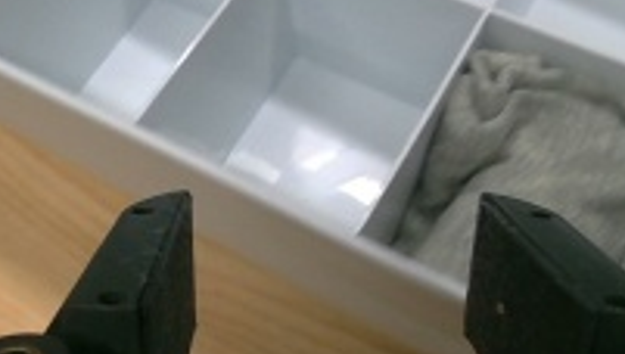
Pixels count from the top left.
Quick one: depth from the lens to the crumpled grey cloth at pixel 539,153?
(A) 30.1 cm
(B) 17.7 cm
B
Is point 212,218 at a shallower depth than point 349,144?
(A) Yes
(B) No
A
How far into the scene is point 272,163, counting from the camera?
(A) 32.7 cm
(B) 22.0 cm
B
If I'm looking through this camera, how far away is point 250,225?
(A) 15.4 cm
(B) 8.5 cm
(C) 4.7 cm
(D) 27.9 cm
A
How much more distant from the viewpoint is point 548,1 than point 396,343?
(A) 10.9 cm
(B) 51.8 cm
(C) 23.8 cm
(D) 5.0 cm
D
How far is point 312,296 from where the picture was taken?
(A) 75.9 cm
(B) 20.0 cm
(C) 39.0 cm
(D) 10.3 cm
B
